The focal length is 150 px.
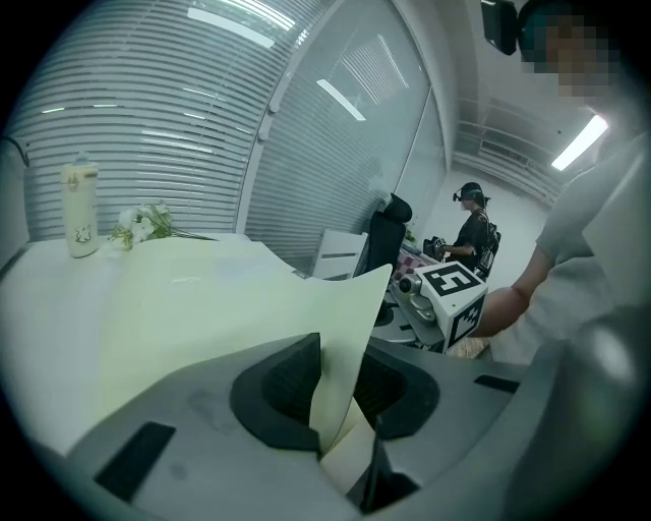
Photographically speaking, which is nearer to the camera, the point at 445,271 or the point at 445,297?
the point at 445,297

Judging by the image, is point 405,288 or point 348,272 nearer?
point 405,288

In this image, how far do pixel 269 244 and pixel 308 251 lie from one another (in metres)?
0.254

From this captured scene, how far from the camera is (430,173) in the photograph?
1.724 metres

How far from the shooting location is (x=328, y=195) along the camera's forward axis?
2.367 ft

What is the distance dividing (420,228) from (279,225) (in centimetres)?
287.8

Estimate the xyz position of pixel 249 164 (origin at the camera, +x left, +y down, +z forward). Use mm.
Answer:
(248, -300, 404)

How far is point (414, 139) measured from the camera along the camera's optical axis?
1.016m

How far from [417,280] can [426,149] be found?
6.292 ft

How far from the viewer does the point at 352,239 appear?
763 mm

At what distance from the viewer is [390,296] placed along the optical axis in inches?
7.67

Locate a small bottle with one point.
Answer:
[78, 209]

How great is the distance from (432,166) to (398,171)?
116.3 centimetres

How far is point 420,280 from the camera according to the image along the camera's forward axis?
0.555ft

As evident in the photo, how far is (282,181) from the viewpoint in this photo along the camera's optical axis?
52.6 cm

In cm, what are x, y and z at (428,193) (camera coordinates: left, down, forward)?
(-158.0, -104.7, 207.0)

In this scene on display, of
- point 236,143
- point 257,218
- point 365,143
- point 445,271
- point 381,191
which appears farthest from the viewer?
point 381,191

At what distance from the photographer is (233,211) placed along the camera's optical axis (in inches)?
17.96
